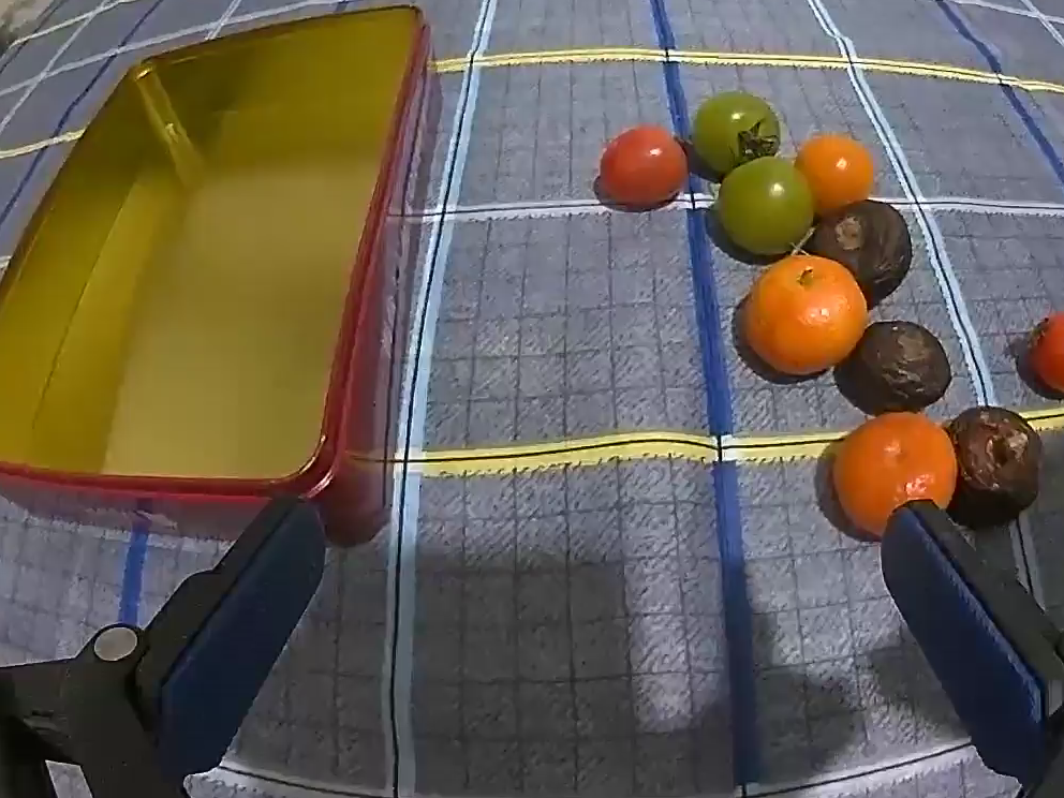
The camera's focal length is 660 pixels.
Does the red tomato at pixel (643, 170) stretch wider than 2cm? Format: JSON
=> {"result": true}
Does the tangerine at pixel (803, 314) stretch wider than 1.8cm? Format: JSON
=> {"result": true}
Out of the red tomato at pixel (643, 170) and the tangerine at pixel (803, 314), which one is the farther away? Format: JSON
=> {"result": "red tomato"}
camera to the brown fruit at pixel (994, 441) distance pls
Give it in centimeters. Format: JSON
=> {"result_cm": 17.8}
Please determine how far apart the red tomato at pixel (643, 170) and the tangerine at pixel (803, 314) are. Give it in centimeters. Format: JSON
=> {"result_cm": 8.8}
